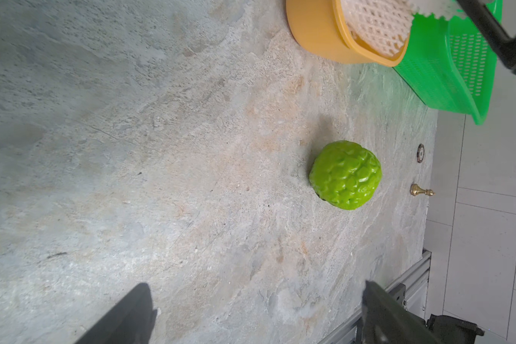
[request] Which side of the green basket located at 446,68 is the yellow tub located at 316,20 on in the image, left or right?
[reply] left
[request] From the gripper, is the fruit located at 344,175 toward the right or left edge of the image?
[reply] right
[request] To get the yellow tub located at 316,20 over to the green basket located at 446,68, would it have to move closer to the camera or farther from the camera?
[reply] farther
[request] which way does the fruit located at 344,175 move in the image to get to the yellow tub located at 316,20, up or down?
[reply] up
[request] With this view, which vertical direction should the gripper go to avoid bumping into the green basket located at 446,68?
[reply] down
